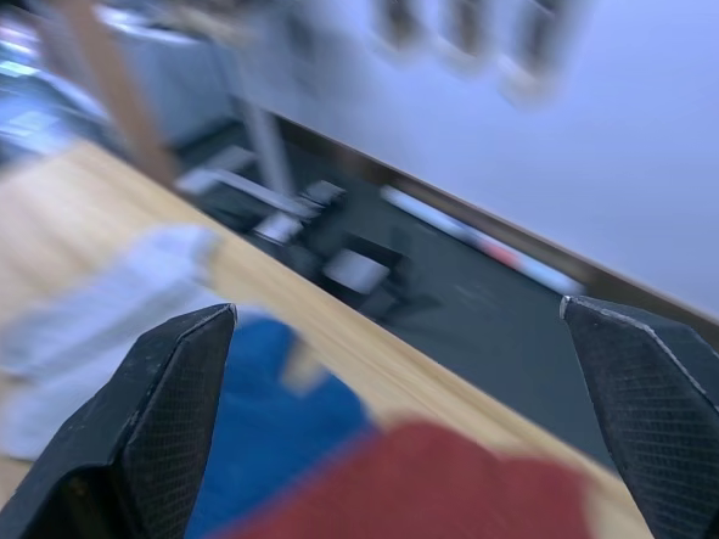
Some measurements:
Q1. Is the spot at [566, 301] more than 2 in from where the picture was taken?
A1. yep

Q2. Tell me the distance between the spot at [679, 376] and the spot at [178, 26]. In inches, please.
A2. 46.5 in

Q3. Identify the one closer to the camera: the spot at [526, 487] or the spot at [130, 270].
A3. the spot at [526, 487]

